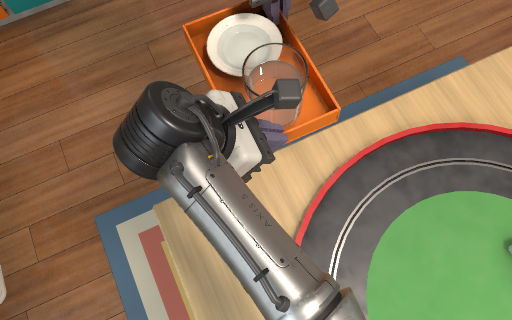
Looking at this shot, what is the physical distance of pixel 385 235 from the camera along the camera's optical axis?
721mm

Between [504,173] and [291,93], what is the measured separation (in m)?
0.53

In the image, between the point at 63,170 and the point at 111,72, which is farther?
the point at 111,72

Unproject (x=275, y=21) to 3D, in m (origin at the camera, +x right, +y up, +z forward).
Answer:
(0.029, 0.203, 0.641)

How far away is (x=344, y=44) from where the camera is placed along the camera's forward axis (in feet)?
5.70

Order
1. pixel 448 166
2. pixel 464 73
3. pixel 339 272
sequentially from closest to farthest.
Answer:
pixel 339 272 → pixel 448 166 → pixel 464 73

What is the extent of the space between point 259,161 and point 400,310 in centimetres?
37.9

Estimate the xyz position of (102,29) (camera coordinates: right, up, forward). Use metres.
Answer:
(-0.633, 0.538, 1.802)

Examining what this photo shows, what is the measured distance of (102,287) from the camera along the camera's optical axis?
141.4cm

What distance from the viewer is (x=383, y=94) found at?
1.64 metres

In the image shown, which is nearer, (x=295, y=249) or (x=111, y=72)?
(x=295, y=249)

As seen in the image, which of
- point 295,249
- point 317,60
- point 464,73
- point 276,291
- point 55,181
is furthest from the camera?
point 317,60

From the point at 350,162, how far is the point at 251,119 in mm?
312

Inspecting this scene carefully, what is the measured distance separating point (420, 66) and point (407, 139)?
1025mm

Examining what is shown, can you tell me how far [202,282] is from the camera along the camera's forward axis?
71.0cm

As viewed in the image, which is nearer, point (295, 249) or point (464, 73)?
point (295, 249)

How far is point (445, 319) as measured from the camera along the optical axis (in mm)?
670

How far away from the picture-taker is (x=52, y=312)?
139.1 cm

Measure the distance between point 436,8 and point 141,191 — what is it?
137.8cm

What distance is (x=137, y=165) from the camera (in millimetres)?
406

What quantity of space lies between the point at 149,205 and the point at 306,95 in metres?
1.03

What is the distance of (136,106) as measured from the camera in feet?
1.31

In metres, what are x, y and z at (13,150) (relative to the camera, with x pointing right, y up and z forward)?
(-0.893, 0.035, 1.608)
